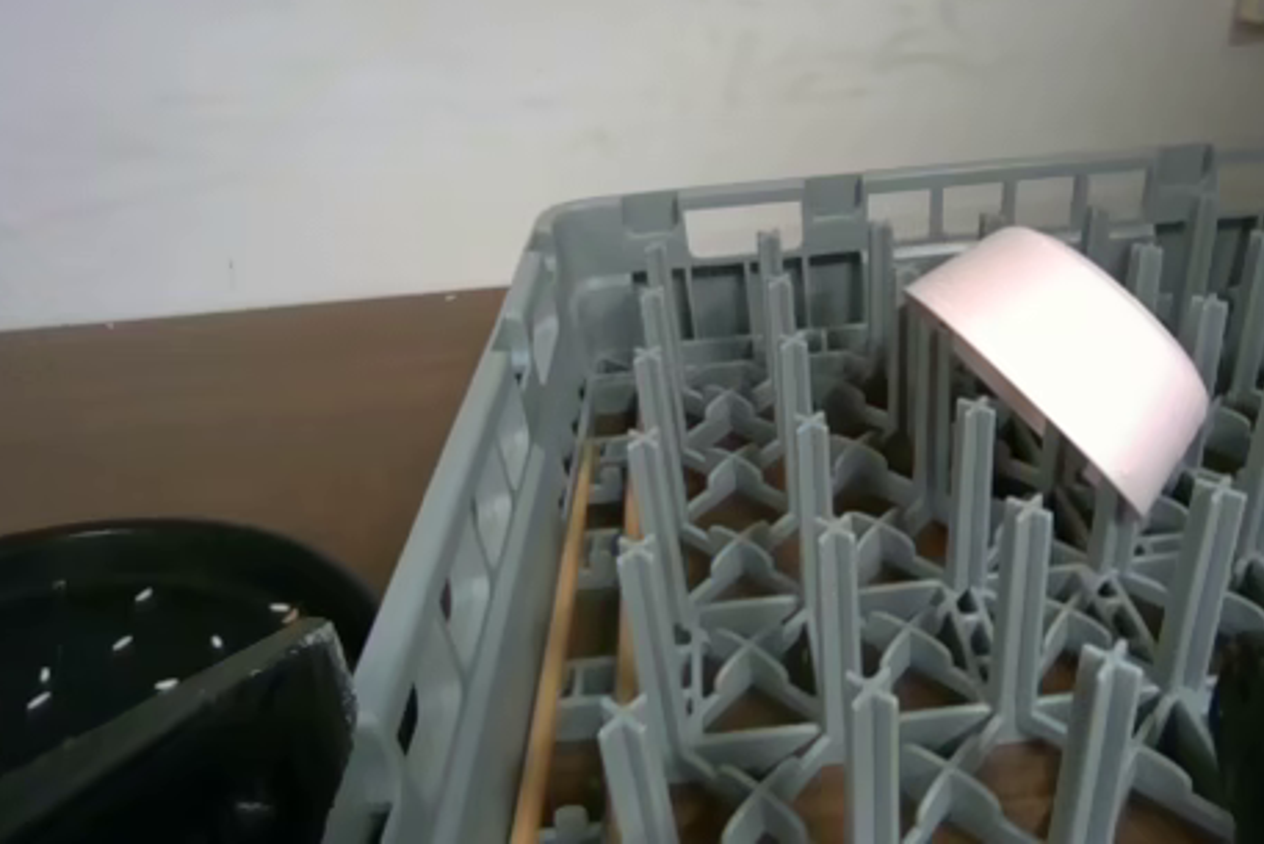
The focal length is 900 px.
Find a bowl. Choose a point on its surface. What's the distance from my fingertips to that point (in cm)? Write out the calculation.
Where the fingertips would meet: pixel (767, 672), depth ≈ 9.5 cm
Bowl: pixel (1069, 361), depth ≈ 29.2 cm
Ahead = object depth - fingertip depth = 29.2 - 9.5 = 19.7 cm
Right of the fingertips ≈ 9.8 cm
Down from the fingertips ≈ -2.9 cm
Distance = √(ahead² + right² + down²) = √(19.7² + 9.8² + (-2.9)²) = 22.2 cm
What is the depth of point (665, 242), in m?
0.479
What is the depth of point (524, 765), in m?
0.277
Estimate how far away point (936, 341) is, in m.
0.341
